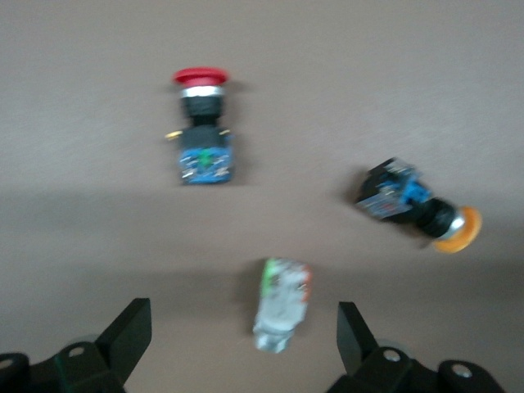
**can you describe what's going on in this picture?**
a slightly blurry view looks down on a plain greyish surface with three small parts spread across it. two are push-button style pieces with black and blue bodies, one with a red cap and one with a yellow-orange cap, and the third is a pale block with green and reddish edges. two black gripper fingers poke in from the bottom.

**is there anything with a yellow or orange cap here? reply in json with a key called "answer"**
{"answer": "yes"}

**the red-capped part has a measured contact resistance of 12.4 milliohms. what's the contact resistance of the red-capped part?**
12.4 milliohms

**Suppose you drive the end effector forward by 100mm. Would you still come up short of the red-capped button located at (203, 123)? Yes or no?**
No

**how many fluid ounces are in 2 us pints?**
32 fluid ounces

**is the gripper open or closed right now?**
it's open, with a wide gap between the two black fingers.

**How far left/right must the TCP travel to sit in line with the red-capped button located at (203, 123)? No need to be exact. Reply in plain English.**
The TCP must translate sideways to align with the red-capped button located at (203, 123), by 32mm left.

